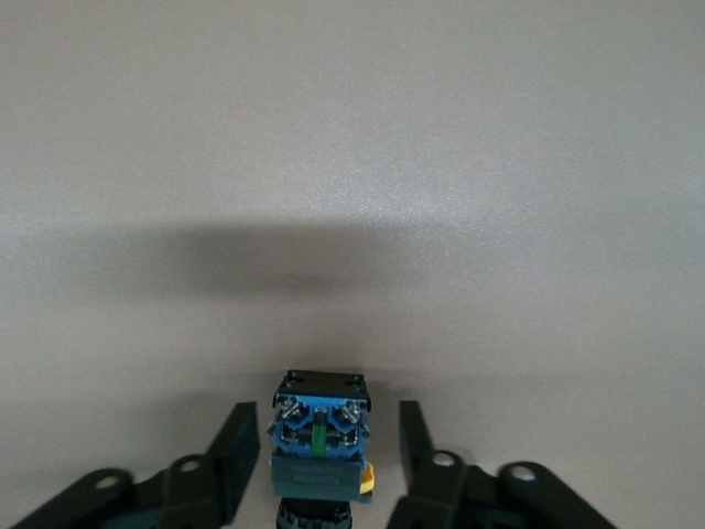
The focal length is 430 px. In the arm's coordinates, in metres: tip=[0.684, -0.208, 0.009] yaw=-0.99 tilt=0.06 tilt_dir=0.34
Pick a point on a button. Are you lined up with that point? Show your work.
Button: at (321, 445)
Where the gripper would land: (327, 421)
Error right in the image ~ -0.002 m
Error up in the image ~ -0.003 m
Image right, in the arm's axes = (cos(yaw), sin(yaw)) = (cos(-0.99), sin(-0.99)) = (0.549, -0.836)
Image up, in the arm's axes = (-sin(yaw), cos(yaw)) = (0.836, 0.549)
Move = error right * image right + error up * image up = -0.002 * (0.549, -0.836) + (-0.003) * (0.836, 0.549) = (-0.004, 0.000) m
Target = tip + move = (0.684, -0.208) + (-0.004, 0.000) = (0.680, -0.208) m
Distance to move = sqrt((-0.004)**2 + 0.000**2) = 0.004 m
Lined up (within 0.02 m)? 0.004 < 0.02, so yes
